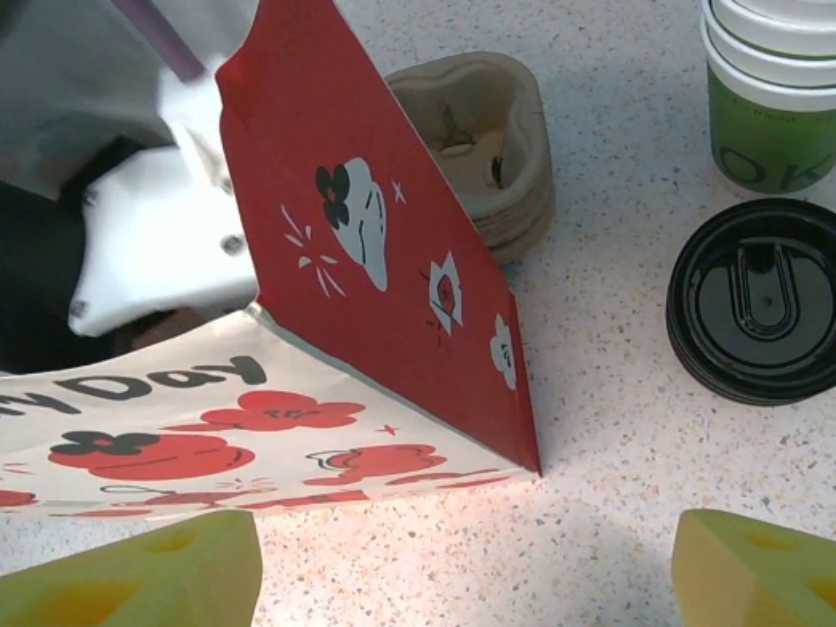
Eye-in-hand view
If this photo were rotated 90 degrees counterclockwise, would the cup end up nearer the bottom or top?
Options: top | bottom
top

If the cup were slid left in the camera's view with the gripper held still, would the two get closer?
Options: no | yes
yes

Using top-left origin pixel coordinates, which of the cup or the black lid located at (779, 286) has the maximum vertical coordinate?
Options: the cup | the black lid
the black lid

